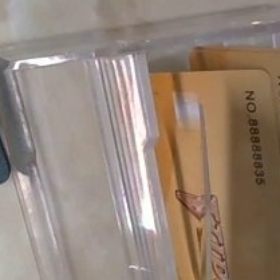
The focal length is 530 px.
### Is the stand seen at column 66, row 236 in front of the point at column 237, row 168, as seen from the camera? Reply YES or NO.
NO

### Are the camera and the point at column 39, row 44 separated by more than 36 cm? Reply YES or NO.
NO

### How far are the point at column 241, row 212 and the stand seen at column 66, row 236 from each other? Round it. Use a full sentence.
The direct distance between the point at column 241, row 212 and the stand seen at column 66, row 236 works out to 8 cm.

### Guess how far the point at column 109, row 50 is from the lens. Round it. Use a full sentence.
Seen from the camera, the point at column 109, row 50 lies at a depth of 18 cm.

